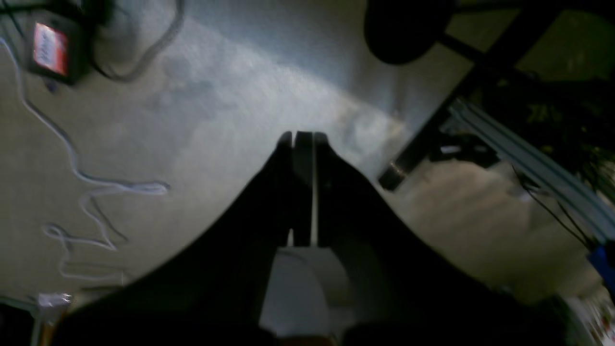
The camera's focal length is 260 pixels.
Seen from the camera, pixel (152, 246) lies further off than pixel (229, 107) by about 4.0 inches.
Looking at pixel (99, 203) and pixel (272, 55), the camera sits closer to pixel (272, 55).
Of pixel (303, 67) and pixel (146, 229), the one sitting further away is pixel (146, 229).
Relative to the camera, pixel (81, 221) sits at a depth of 12.3 inches.
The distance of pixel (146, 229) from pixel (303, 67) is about 11.0 inches.
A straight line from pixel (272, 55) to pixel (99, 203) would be 10.2 inches long.
